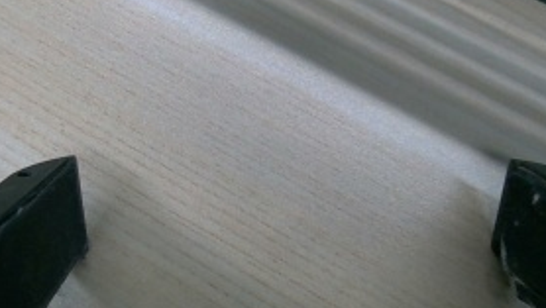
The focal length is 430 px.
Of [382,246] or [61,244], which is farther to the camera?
[382,246]

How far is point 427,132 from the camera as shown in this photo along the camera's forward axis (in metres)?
0.104

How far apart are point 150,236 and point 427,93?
7.5 cm

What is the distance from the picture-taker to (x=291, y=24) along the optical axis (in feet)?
0.359

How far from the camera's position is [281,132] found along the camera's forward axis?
0.337ft

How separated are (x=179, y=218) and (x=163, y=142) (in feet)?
0.061

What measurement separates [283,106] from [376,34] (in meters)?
0.031

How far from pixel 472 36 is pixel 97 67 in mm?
95

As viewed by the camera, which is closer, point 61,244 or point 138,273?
point 61,244

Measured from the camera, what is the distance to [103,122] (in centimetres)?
10.1

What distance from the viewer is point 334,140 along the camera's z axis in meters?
0.103

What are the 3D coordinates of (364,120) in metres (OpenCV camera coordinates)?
(0.022, -0.008, 0.104)

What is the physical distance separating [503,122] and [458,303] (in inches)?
1.74

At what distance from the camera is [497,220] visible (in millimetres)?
95

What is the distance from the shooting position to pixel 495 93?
0.353ft

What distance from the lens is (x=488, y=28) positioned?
112mm

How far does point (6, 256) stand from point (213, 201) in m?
0.046

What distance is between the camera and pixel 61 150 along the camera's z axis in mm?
99

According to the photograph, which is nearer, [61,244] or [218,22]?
[61,244]

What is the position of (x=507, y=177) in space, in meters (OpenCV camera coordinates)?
(0.044, 0.004, 0.083)

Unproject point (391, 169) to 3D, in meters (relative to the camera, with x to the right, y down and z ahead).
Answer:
(0.028, 0.004, 0.102)
